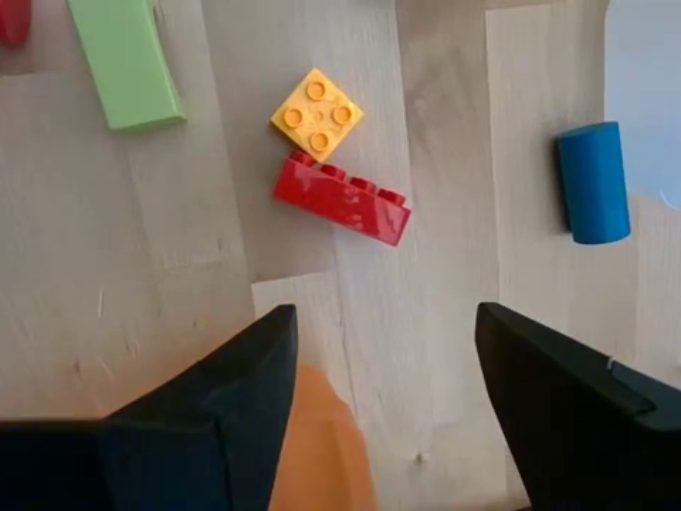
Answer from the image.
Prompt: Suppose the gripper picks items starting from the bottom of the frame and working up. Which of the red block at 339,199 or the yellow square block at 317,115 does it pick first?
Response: the red block

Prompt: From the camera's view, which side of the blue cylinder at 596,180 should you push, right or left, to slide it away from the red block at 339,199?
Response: left

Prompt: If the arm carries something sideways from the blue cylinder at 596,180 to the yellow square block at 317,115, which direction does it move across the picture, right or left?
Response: left

